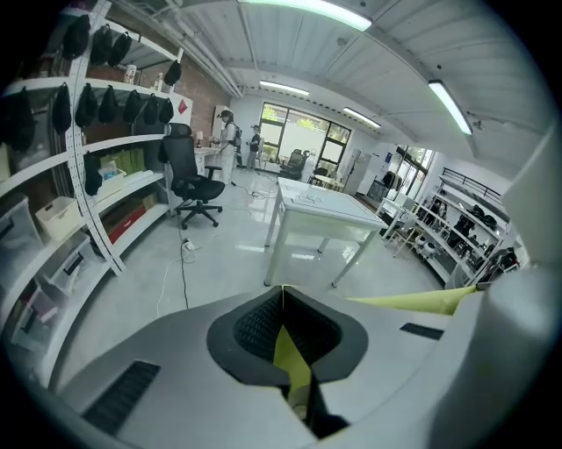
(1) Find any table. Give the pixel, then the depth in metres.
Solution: column 320, row 208, 0.8 metres
